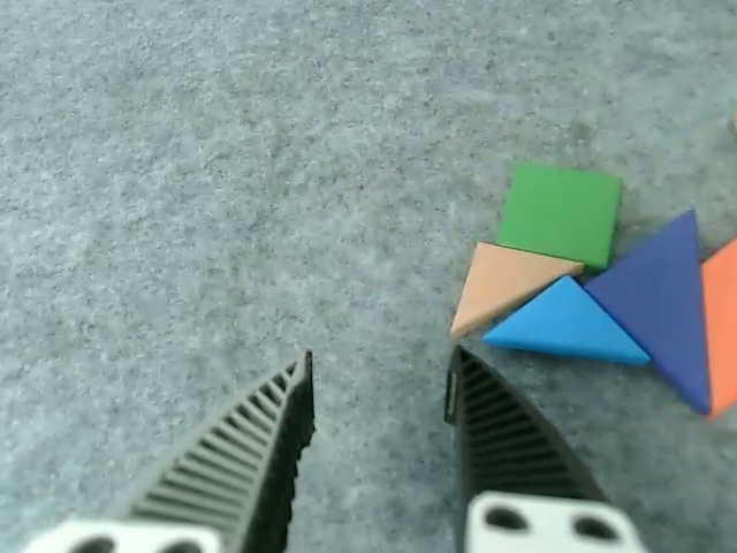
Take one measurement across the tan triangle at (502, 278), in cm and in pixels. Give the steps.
Real size ≈ 2.3 cm
Endpoints: (481, 242), (519, 305)
Apparent size = sqrt((519 - 481)^2 + (305 - 242)^2) = 74 px
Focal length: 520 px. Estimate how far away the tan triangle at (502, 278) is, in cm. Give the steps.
Depth = focal length * real size / apparent size = 520 * 2.3 / 74 = 16.2 cm
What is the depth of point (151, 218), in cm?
21.3
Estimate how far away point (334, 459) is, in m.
0.16
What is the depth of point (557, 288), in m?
0.15
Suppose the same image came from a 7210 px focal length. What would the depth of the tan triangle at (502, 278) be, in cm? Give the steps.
Depth = focal length * real size / apparent size = 7210 * 2.3 / 74 = 224.1 cm
